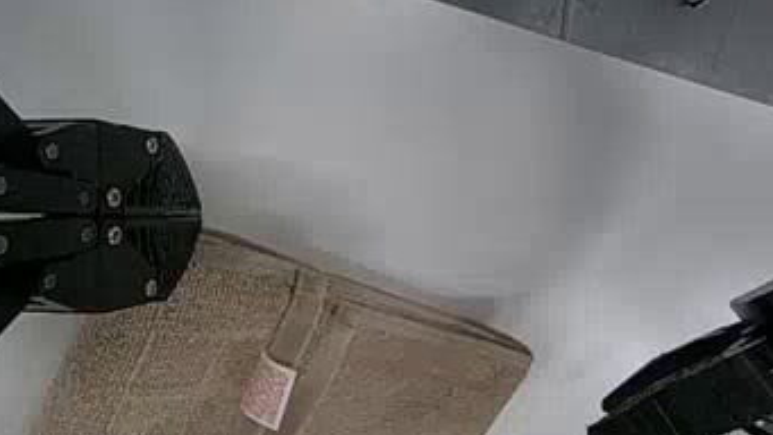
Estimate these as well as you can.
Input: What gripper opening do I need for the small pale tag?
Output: Something like 2.2cm.
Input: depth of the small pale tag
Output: Somewhere near 26.0cm.
